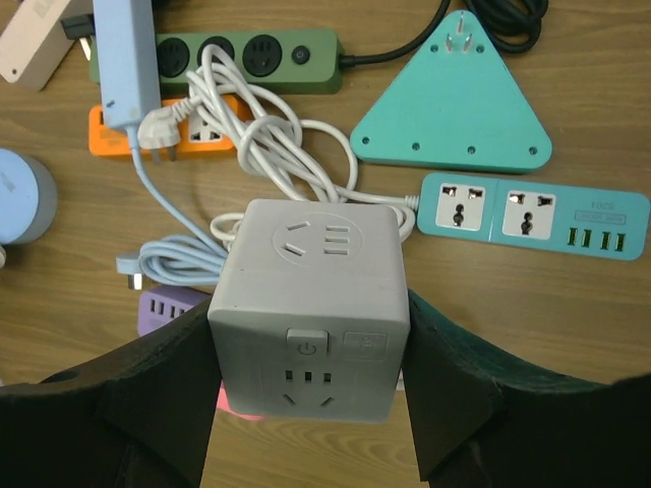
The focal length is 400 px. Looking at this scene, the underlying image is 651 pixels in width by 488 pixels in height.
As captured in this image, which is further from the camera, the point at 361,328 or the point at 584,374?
the point at 584,374

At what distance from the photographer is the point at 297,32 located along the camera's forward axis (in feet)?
1.109

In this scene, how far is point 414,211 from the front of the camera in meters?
0.327

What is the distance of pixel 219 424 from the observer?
39.1 centimetres

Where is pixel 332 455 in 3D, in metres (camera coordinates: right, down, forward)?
(0.004, 0.191, 0.365)

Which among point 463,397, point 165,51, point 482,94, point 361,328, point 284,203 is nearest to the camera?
point 463,397

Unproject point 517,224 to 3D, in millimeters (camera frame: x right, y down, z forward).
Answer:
(142, -17, 299)

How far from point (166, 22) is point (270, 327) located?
0.405m

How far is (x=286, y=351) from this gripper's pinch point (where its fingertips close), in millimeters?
33

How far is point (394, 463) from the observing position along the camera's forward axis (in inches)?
13.85

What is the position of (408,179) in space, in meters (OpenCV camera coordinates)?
(0.069, -0.058, 0.344)

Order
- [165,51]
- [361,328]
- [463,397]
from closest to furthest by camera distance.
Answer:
1. [463,397]
2. [361,328]
3. [165,51]

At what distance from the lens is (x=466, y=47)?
0.991ft

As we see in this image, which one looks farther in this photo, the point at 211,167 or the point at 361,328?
the point at 211,167

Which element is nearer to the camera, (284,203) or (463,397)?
(463,397)

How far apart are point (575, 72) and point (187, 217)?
1.185 feet

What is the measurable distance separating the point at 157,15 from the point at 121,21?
0.236 ft

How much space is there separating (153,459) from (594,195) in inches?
12.45

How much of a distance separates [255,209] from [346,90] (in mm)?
248

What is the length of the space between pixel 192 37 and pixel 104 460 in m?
0.381

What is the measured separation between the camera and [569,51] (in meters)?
0.316

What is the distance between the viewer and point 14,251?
449mm

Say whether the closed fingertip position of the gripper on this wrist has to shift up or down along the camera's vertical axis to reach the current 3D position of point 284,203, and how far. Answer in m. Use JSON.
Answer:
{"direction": "up", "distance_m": 0.035}

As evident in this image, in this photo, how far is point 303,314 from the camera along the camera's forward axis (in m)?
0.111

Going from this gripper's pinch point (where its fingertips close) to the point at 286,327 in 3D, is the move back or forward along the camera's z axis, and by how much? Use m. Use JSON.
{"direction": "back", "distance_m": 0.035}

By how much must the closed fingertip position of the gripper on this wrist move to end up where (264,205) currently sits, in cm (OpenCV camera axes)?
(-1.8, -3.4, 0.1)

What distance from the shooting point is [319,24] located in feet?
1.190
